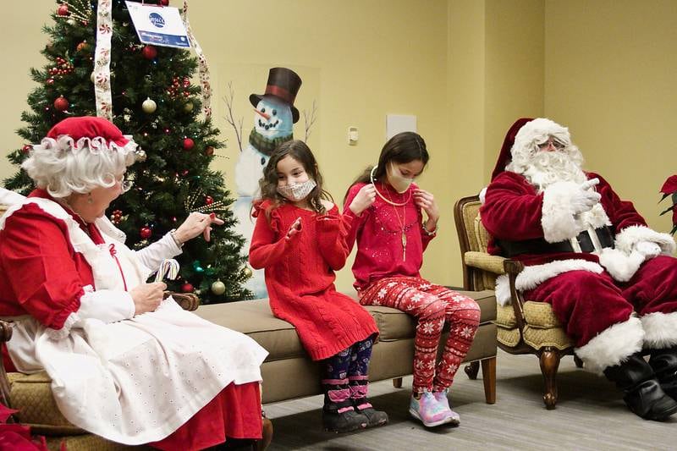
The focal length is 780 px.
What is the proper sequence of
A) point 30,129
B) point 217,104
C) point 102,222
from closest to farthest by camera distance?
point 102,222 < point 30,129 < point 217,104

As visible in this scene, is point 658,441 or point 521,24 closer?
point 658,441

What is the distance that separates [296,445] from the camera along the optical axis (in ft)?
9.59

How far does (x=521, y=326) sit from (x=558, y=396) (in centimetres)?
39

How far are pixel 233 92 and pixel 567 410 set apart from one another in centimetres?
335

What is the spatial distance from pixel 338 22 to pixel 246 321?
13.1 ft

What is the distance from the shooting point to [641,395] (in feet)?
10.7

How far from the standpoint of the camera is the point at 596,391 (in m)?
3.79

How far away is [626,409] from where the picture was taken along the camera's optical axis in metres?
3.43

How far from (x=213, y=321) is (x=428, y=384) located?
933 millimetres

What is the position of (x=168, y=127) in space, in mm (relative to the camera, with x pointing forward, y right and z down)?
(3637, -791, -458)

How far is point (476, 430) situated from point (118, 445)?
158 centimetres

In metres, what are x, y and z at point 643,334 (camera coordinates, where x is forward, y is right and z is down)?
(3.33, 1.30, 0.47)

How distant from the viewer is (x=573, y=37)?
666 centimetres

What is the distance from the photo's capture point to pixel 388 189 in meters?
3.44

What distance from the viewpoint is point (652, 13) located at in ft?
19.7

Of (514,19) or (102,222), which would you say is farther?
(514,19)

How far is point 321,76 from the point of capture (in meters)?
6.12

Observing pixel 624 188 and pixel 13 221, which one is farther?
pixel 624 188

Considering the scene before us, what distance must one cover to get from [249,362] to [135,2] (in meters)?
2.16

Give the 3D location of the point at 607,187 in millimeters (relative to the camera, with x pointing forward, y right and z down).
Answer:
(4070, 1402, -199)

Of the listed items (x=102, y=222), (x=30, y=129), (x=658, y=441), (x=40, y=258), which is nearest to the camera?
(x=40, y=258)

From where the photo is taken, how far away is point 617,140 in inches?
249
